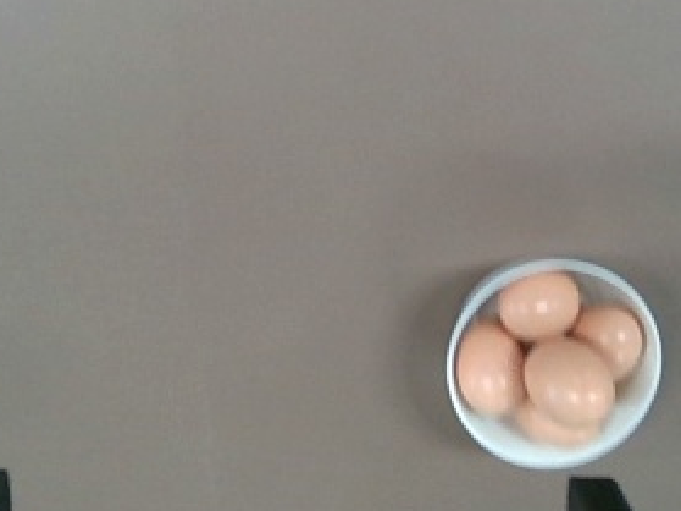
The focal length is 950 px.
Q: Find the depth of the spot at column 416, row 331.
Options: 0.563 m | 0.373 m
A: 0.563 m
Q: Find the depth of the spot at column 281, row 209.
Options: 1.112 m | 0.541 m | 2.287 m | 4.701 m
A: 0.541 m
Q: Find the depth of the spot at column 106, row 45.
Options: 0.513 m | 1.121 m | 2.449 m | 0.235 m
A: 0.513 m
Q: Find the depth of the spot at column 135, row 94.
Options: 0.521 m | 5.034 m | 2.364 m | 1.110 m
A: 0.521 m
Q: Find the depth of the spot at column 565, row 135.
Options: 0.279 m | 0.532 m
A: 0.532 m
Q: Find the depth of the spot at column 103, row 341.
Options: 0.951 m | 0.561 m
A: 0.561 m
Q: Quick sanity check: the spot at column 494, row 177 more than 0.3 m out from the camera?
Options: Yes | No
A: Yes
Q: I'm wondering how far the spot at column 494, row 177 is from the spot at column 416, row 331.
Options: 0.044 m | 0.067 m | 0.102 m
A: 0.102 m
